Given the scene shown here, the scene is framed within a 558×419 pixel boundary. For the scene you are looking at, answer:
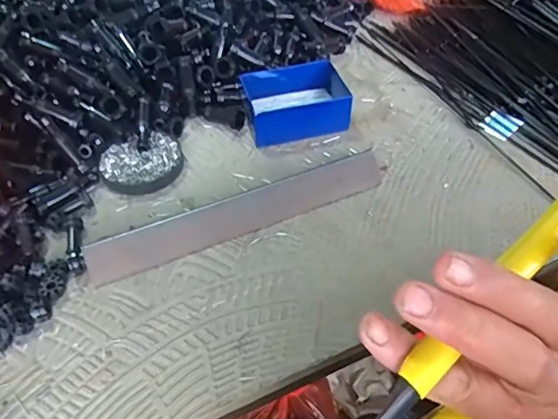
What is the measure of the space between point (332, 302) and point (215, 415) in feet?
0.413

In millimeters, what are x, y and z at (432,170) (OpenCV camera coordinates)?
(161, -41, 500)

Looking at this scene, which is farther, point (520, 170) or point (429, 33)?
point (429, 33)

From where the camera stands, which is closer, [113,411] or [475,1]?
[113,411]

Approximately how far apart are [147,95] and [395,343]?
439 mm

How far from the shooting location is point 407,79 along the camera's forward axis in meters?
0.614

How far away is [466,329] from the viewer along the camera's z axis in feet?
0.526

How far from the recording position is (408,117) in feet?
1.843

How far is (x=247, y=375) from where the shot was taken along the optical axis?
13.86 inches

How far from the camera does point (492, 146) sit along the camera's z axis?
51.7 centimetres

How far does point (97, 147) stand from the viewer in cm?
49.5

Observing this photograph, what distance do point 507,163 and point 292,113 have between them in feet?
0.762

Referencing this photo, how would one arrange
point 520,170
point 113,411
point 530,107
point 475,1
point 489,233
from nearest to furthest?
point 113,411
point 489,233
point 520,170
point 530,107
point 475,1

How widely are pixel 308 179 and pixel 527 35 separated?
1.236 feet

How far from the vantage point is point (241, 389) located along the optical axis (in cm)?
34.6

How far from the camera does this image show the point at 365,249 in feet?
1.410

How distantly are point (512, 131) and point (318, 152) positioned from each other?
0.220 m

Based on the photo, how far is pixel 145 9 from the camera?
22.86 inches

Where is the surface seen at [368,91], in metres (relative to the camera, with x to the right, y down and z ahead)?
(0.112, -0.149, 0.604)

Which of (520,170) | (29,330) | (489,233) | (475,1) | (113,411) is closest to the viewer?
(113,411)

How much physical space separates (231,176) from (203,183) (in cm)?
3.0

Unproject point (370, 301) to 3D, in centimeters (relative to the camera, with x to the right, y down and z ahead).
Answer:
(7.6, 7.6, 39.4)

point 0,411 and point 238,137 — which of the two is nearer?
point 0,411
